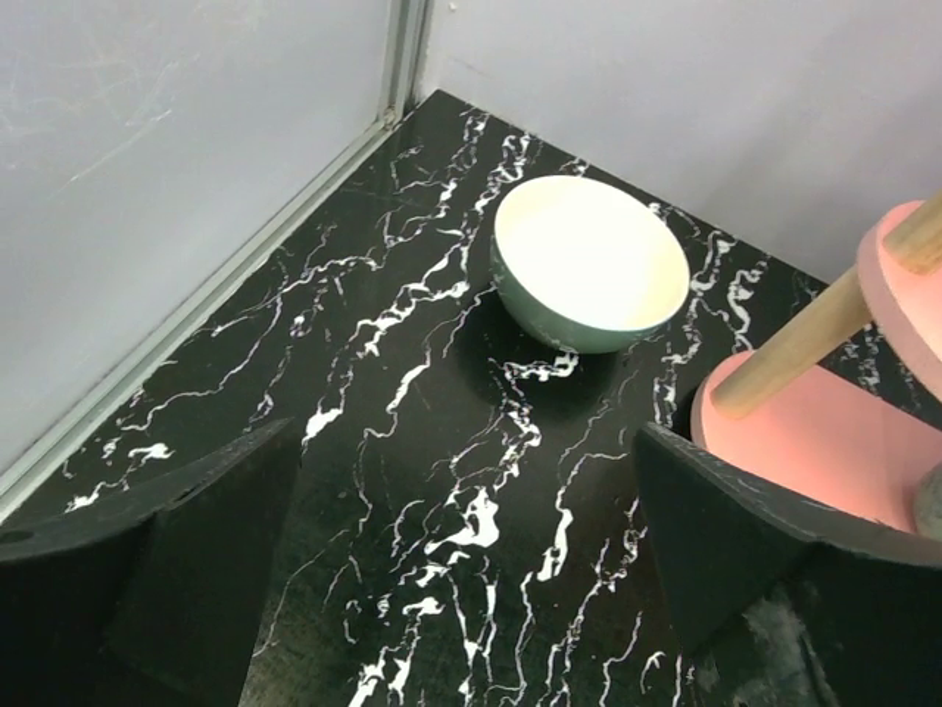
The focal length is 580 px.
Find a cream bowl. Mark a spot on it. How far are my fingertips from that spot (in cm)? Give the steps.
Where the fingertips would meet: at (465, 433), depth ≈ 14.9 cm
Cream bowl: at (590, 264), depth ≈ 48.2 cm
Ahead = object depth - fingertip depth = 48.2 - 14.9 = 33.3 cm
Right of the fingertips ≈ 10.1 cm
Down from the fingertips ≈ -9.9 cm
Straight-line distance = sqrt(ahead^2 + right^2 + down^2) = sqrt(33.3^2 + 10.1^2 + (-9.9)^2) = 36.2 cm
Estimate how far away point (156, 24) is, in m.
0.30
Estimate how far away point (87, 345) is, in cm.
35.9
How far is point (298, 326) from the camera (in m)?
0.42
